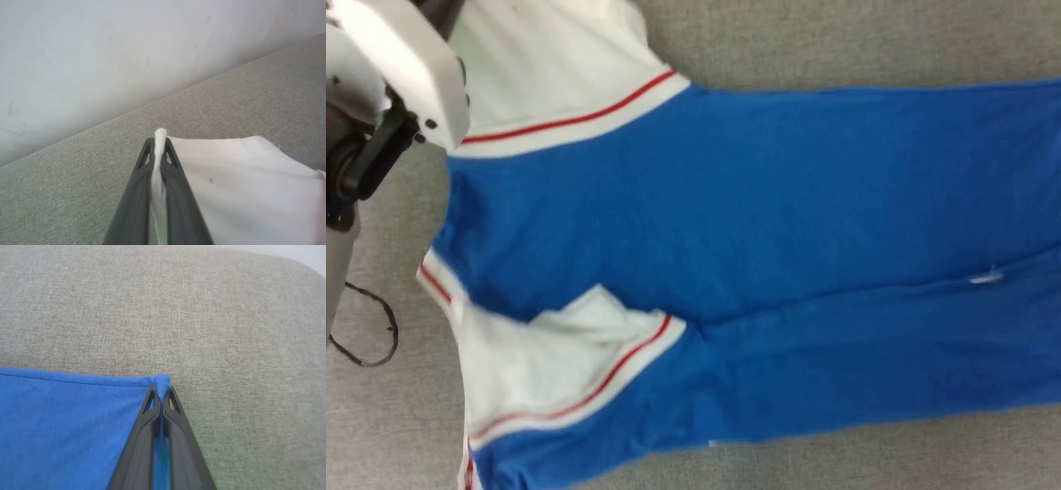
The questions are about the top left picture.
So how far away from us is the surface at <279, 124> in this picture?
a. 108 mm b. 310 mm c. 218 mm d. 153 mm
c. 218 mm
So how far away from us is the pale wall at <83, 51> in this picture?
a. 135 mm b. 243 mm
b. 243 mm
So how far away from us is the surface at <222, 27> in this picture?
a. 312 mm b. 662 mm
a. 312 mm
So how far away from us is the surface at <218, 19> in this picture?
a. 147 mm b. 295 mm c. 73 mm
b. 295 mm
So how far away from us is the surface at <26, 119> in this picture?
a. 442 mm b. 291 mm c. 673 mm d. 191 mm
b. 291 mm
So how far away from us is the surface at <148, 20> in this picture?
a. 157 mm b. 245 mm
b. 245 mm
